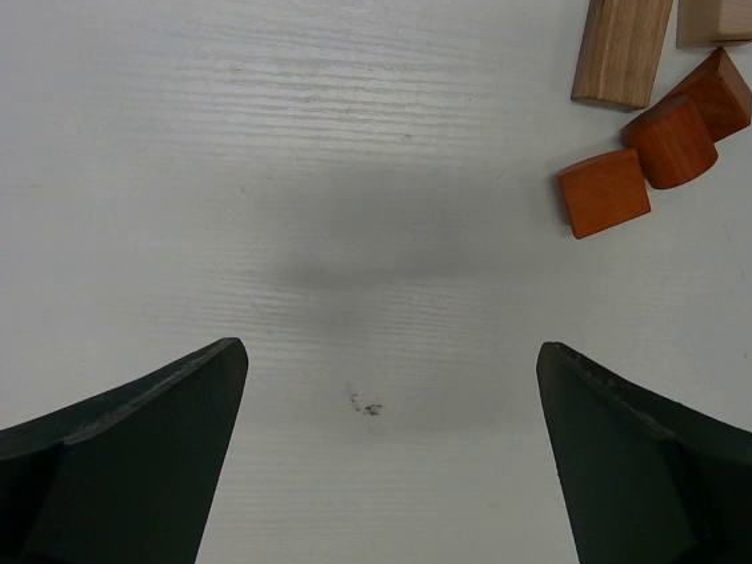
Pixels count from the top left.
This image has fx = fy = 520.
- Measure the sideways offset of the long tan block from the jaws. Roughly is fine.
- Right by 9 cm
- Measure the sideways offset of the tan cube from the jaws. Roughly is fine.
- Right by 13 cm
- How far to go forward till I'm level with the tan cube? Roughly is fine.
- 13 cm
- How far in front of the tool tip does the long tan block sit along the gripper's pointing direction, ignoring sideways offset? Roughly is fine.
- 14 cm
